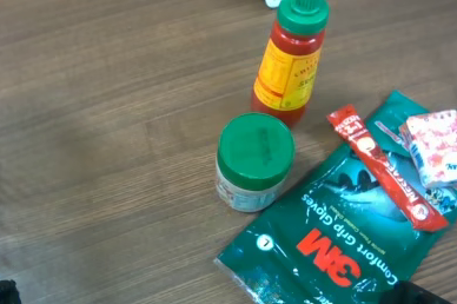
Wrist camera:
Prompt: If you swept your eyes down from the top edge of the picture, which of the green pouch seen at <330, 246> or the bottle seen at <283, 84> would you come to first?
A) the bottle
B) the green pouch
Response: A) the bottle

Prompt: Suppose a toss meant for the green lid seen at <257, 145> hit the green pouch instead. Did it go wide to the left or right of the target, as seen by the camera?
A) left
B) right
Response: B) right

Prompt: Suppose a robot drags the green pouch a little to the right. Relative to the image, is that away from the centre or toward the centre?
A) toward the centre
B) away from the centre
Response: B) away from the centre

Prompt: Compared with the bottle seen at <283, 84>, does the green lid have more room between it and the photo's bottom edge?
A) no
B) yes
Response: A) no

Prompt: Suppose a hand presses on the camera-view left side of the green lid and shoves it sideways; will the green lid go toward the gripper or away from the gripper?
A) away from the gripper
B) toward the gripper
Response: A) away from the gripper

